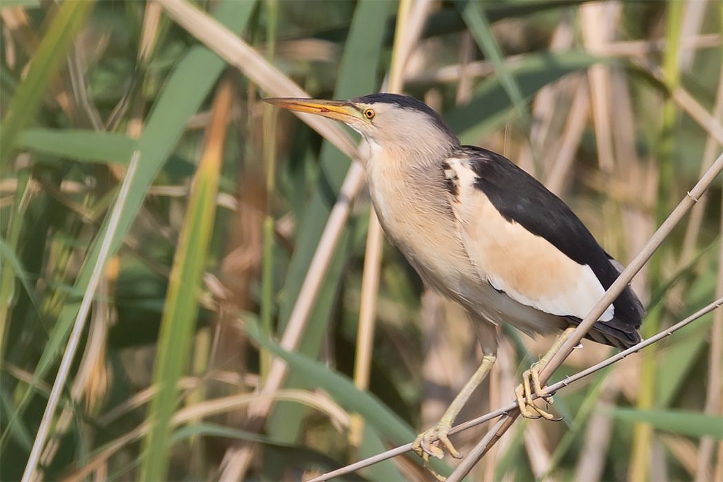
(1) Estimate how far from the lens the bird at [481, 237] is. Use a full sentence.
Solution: Seen from the camera, the bird at [481, 237] lies at a depth of 65.6 cm.
